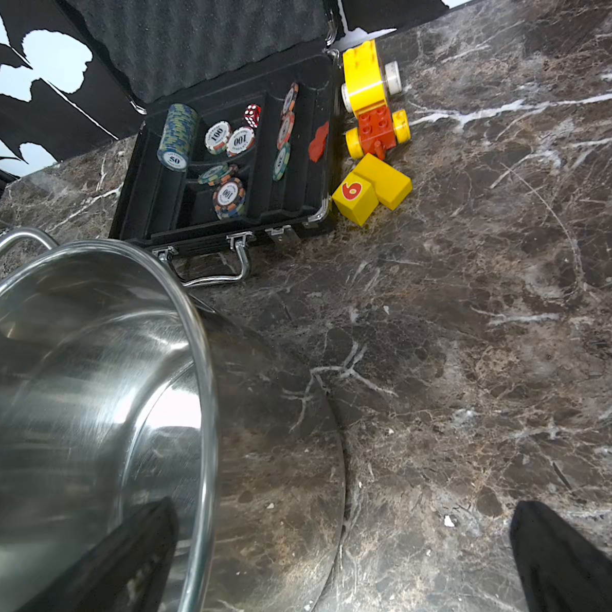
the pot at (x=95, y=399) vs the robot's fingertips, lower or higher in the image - Higher.
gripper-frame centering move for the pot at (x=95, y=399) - Left by 214 millimetres and down by 107 millimetres.
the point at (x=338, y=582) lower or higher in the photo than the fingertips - Lower.
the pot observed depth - 300 millimetres.
